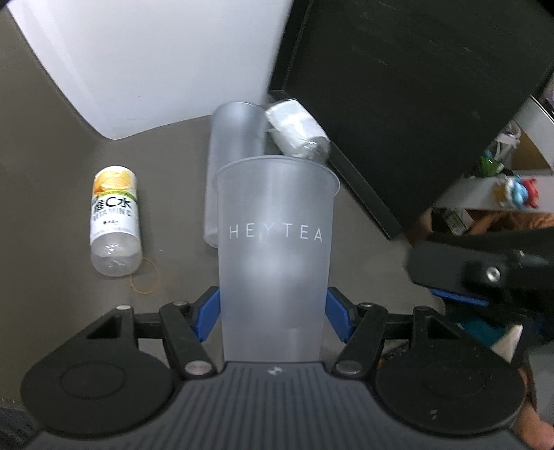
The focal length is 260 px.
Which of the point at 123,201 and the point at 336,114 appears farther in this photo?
the point at 336,114

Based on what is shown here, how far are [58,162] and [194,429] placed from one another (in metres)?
0.351

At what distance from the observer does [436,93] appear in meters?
0.222

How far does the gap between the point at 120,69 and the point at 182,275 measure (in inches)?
13.96

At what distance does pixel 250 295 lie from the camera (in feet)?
0.405

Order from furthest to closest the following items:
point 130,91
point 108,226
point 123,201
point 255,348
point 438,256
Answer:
point 130,91 → point 123,201 → point 108,226 → point 255,348 → point 438,256

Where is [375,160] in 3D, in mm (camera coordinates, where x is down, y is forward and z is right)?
(-105, 342, 145)

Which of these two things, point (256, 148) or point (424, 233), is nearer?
point (256, 148)

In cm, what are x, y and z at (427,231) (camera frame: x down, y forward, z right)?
(-0.5, 50.2, 33.7)

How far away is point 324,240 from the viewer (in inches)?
5.22

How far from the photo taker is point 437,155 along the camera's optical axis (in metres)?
0.255

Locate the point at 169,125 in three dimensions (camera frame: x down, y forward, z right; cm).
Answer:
(-19.5, 40.9, -18.8)

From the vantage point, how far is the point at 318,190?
0.423 ft

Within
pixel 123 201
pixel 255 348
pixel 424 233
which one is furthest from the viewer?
pixel 424 233

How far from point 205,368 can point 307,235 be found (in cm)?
8.2

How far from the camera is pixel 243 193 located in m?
0.127

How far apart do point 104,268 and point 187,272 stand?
0.100 metres

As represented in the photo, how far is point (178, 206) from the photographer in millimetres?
328

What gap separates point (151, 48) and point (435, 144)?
1.432ft

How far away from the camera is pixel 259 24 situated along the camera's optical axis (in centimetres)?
32.5

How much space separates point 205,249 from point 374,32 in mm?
362

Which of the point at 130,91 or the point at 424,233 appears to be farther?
the point at 424,233

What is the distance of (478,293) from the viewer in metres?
0.075
